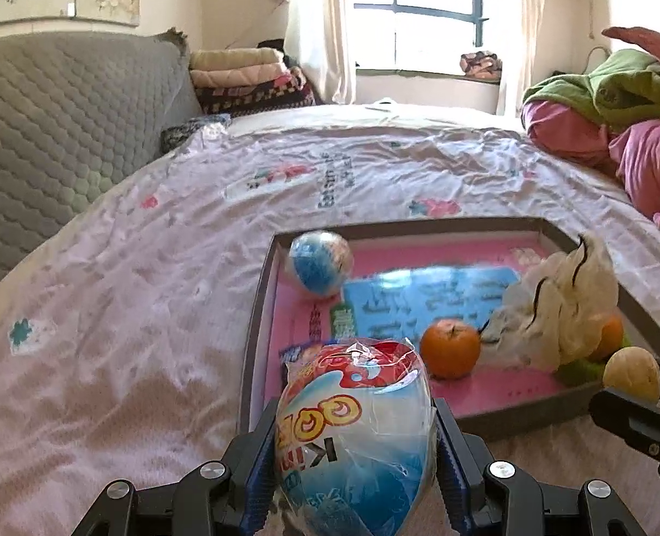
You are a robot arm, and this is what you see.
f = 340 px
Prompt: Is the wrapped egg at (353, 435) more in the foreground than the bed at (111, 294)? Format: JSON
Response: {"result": true}

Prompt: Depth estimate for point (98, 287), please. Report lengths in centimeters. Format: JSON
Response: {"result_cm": 31.9}

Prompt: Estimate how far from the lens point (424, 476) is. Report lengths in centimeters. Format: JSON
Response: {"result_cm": 6.8}

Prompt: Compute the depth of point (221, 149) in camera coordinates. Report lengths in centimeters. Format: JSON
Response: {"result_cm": 78.9}

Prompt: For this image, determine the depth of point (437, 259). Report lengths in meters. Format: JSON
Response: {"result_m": 0.317}

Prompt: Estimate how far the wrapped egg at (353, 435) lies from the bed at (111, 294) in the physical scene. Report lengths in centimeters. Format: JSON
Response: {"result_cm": 33.4}

